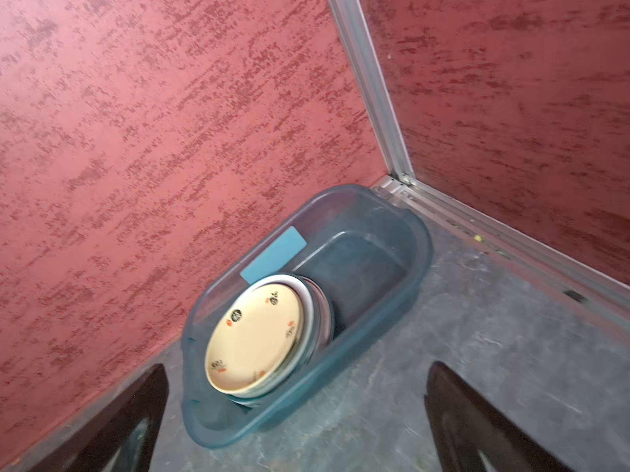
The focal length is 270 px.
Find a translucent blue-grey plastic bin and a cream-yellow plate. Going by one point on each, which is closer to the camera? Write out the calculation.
Translucent blue-grey plastic bin: at (366, 253), depth: about 43.9 cm
Cream-yellow plate: at (254, 336), depth: about 38.5 cm
Compare the depths: 38.5 < 43.9
Closer to the camera: cream-yellow plate
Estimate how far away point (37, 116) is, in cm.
35.6
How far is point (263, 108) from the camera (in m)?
0.446
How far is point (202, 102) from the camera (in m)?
0.412
